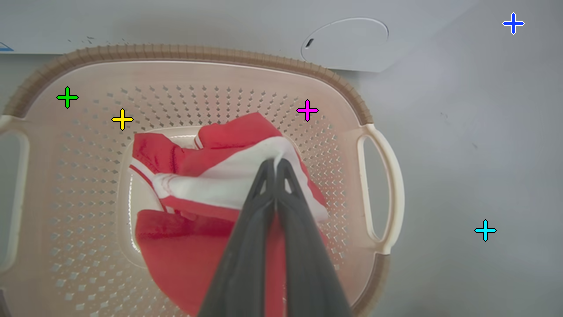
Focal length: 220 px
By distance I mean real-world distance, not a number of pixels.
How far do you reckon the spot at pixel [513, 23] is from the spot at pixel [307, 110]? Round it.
approximately 73 cm
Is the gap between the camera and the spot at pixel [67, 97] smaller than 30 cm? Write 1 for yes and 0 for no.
1
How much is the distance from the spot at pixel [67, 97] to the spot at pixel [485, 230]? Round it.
approximately 67 cm
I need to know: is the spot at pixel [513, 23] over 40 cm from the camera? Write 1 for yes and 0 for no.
1
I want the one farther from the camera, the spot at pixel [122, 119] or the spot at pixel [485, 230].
the spot at pixel [485, 230]
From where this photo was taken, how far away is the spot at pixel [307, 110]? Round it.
approximately 26 cm
